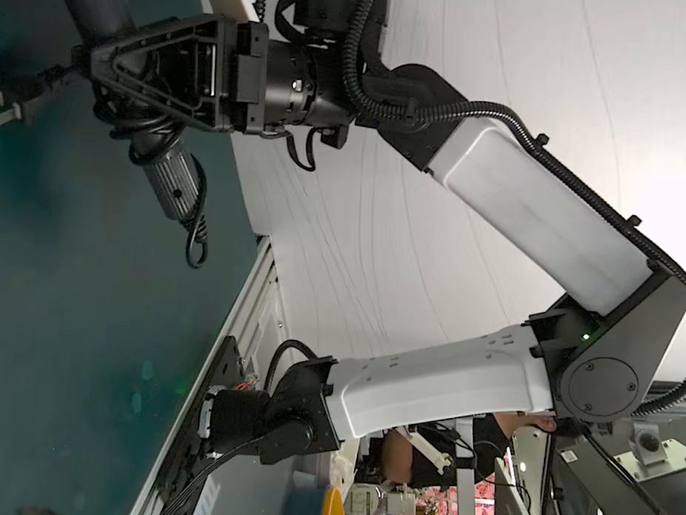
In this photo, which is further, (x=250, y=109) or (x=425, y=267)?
(x=425, y=267)

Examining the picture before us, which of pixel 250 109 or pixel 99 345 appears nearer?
pixel 250 109

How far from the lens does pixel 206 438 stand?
0.50 m

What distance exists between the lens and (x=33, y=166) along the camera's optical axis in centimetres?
30.5

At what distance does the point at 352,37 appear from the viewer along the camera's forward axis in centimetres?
34.8

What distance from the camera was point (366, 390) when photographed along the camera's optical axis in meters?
0.45

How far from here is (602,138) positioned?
0.64 metres

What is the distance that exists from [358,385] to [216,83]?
0.27 m

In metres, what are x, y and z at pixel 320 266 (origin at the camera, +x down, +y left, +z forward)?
(0.014, 0.038, 0.777)

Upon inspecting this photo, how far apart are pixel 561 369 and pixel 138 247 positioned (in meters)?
0.35

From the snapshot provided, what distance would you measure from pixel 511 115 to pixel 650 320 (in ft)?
0.54

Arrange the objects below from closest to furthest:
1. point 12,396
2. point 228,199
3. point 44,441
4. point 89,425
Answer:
point 12,396, point 44,441, point 89,425, point 228,199

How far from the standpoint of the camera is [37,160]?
309 millimetres

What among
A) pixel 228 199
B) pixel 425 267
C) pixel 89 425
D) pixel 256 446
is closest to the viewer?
pixel 89 425

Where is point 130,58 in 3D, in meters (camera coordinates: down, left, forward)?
(-0.108, 0.125, 0.285)

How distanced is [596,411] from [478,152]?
20.7 cm

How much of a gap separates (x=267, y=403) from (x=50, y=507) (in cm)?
23.0

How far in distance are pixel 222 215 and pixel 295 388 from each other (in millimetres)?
227

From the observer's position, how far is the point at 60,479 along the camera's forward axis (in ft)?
1.04

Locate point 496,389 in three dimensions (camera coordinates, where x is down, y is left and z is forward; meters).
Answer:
(0.102, -0.125, 0.417)

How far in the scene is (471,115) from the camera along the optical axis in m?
0.35

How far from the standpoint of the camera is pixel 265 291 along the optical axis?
736mm
